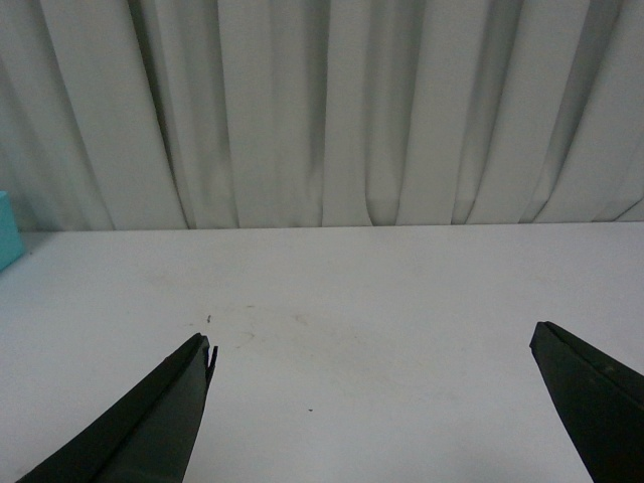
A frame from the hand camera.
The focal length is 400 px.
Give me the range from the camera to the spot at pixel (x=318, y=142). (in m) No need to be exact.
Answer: Approx. 0.56 m
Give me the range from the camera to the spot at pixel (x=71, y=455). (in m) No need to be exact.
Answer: Approx. 0.07 m
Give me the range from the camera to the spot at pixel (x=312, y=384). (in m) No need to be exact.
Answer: Approx. 0.41 m
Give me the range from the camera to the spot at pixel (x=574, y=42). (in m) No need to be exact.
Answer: Approx. 0.48 m
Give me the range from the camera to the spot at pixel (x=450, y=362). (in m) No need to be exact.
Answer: Approx. 0.43 m
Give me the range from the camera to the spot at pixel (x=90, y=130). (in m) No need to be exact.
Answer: Approx. 0.53 m
